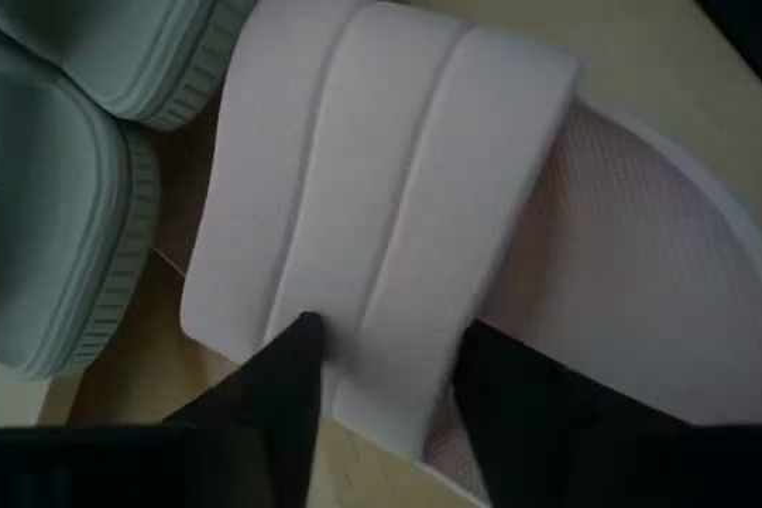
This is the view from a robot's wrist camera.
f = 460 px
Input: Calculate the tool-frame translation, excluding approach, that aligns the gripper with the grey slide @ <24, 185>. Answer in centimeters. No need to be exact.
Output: left 9 cm, up 3 cm
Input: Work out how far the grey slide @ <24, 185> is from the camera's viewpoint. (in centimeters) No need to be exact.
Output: 12 cm
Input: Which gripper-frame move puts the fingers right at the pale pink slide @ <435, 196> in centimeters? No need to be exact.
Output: right 1 cm, up 4 cm, back 1 cm
